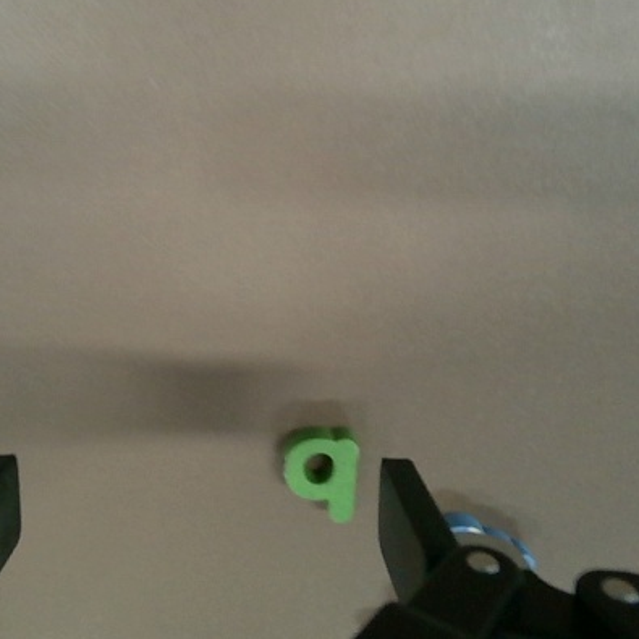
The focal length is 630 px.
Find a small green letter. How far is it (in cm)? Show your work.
Location: (321, 457)
Edges: (283, 471), (356, 476)
Span in the image = sqrt((356 - 283)**2 + (476 - 471)**2) = 73 px
Physical span ~ 2.4 cm
Depth = focal length * physical span / span in the image = 630 * 2.4 / 73 = 20.7 cm
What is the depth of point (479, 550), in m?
0.107
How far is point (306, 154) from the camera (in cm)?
18.7
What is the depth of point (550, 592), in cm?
10.5
